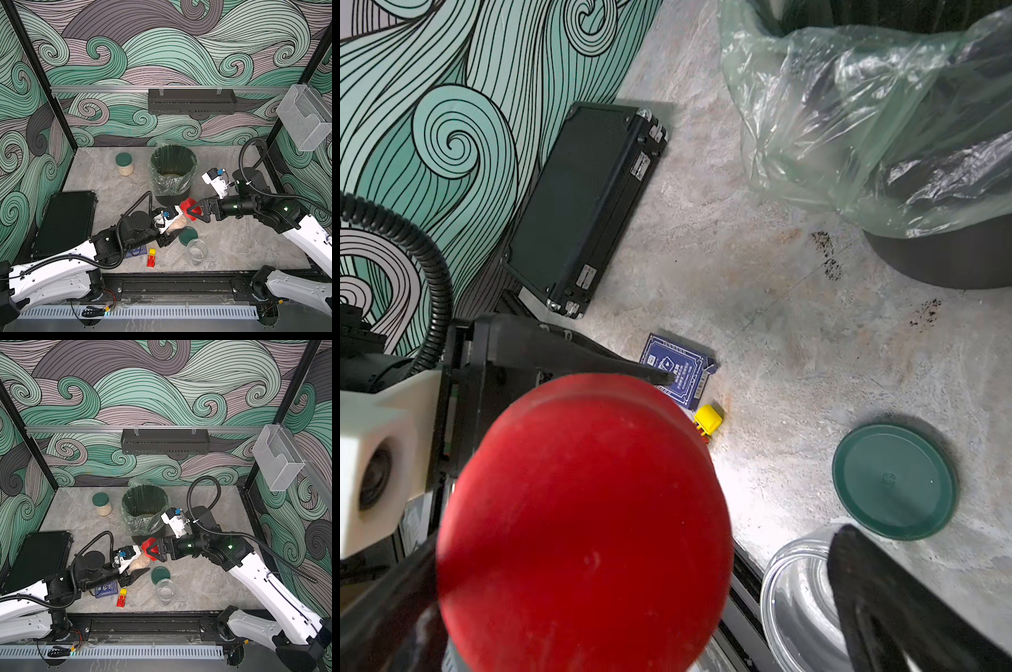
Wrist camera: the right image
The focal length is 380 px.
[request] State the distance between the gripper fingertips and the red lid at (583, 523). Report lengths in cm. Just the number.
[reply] 2.7
